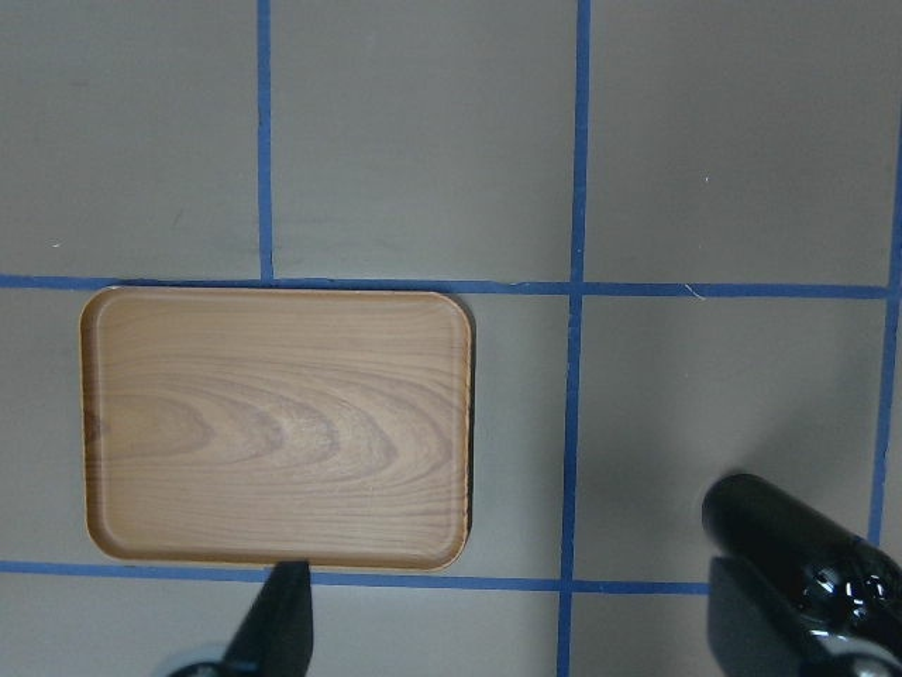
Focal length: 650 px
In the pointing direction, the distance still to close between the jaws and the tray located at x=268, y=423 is 0.36 metres.
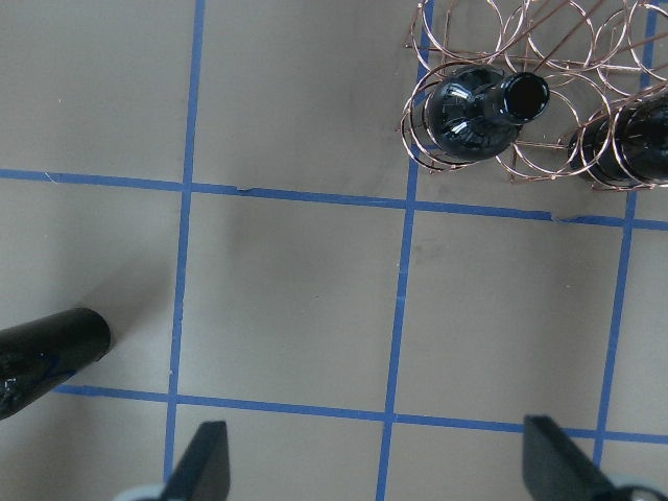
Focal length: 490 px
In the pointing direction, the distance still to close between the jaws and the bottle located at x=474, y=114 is 0.20 metres.
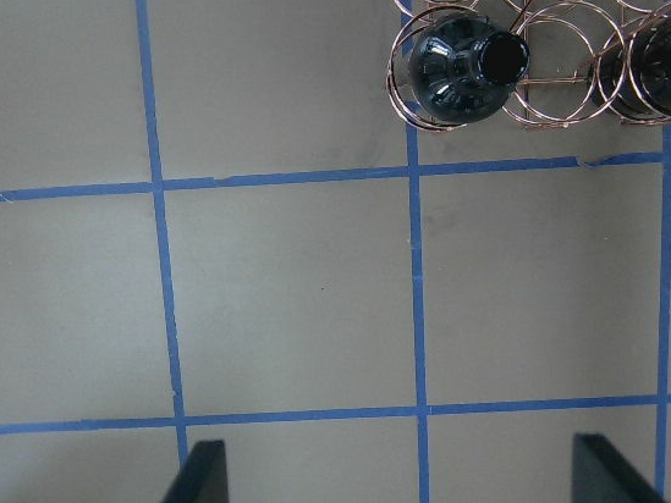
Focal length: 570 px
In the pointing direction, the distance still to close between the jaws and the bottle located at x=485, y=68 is 0.13 metres.
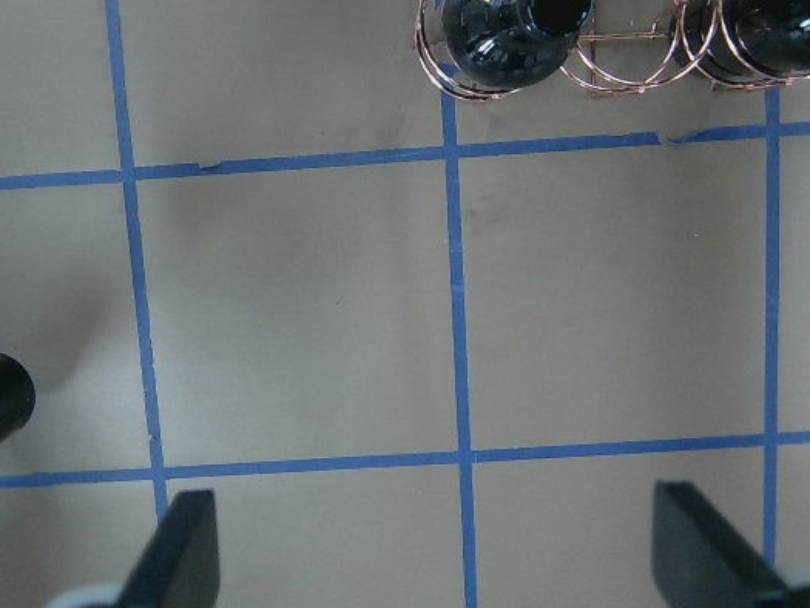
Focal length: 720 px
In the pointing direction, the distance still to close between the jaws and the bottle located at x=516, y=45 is 0.21 metres.
